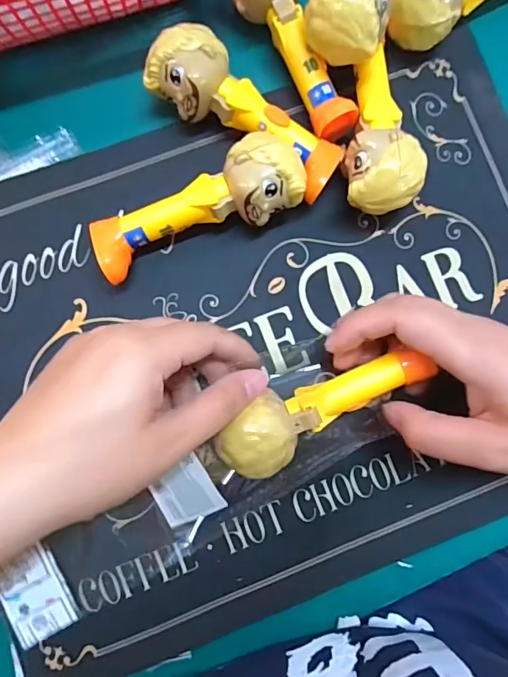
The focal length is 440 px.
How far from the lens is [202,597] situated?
254 mm

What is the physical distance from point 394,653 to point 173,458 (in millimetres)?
150

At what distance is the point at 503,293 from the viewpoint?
0.904ft

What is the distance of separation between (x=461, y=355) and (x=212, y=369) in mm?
125

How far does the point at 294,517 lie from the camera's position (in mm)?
262

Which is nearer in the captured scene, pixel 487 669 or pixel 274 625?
pixel 487 669

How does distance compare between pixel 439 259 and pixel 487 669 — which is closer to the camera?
pixel 487 669

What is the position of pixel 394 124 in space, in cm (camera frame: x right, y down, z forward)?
(8.1, -12.2, 25.4)

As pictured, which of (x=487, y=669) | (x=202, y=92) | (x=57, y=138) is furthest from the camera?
(x=57, y=138)

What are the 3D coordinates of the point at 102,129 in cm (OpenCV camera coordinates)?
(-9.6, -13.2, 28.0)

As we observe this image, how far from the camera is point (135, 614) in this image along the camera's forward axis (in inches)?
9.90

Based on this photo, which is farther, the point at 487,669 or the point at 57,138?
the point at 57,138

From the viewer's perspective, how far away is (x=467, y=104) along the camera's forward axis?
0.930 ft

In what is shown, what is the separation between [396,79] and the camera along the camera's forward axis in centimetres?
28.6

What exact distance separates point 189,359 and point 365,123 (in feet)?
0.550

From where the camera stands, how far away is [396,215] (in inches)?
10.89

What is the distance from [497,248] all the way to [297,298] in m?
0.129

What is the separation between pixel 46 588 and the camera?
9.30 inches

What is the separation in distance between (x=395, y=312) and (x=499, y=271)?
0.115 metres

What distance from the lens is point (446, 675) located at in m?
0.196

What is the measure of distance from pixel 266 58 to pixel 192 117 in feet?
0.234

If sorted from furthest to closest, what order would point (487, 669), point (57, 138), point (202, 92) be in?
point (57, 138) > point (202, 92) > point (487, 669)

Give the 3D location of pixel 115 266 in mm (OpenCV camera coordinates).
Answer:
(-77, -40, 246)
